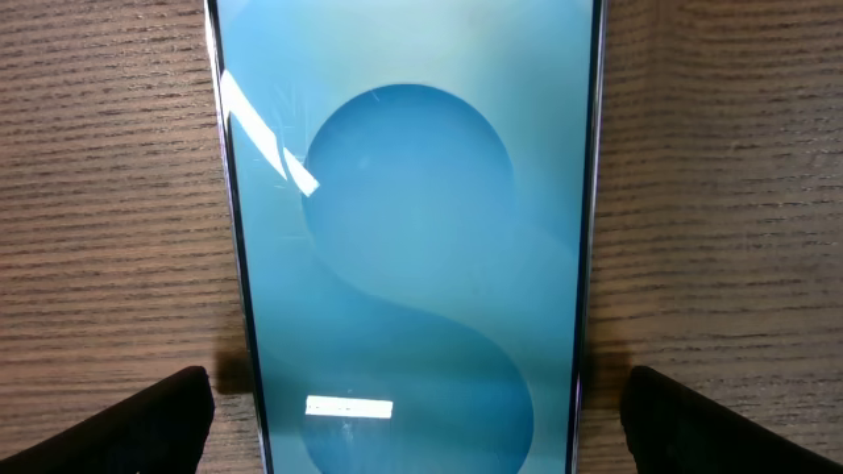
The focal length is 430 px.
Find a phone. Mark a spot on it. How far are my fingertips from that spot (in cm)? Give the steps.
Where the fingertips would meet: pixel (418, 389), depth ≈ 9.5 cm
Phone: pixel (408, 107), depth ≈ 8.3 cm
Forward = object depth − fingertip depth = 8.3 − 9.5 = -1.2 cm
Right of the fingertips ≈ -0.2 cm
Down from the fingertips ≈ -5.9 cm
Distance = √(forward² + right² + down²) = √((-1.2)² + (-0.2)² + (-5.9)²) = 6.0 cm
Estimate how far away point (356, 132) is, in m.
0.084
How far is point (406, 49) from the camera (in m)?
0.080
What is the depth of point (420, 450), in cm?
9.9
